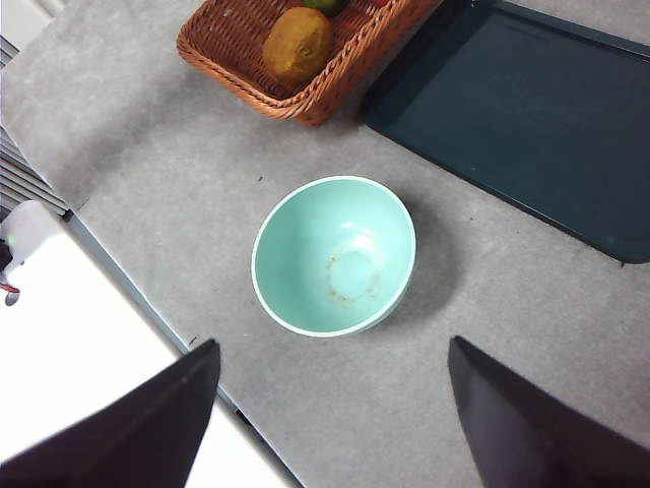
the bowl at 335,255 further than 0.2 meters from cam
Answer: yes
distance from camera to the spot at 519,84 (m)? Roughly is fine.
Answer: roughly 0.38 meters
The spot at 624,422 from the bowl at 335,255, distance (m)? Roughly is fine.
Answer: roughly 0.22 meters
is the spot at 221,28 behind the spot at 624,422 depth-wise
Answer: yes
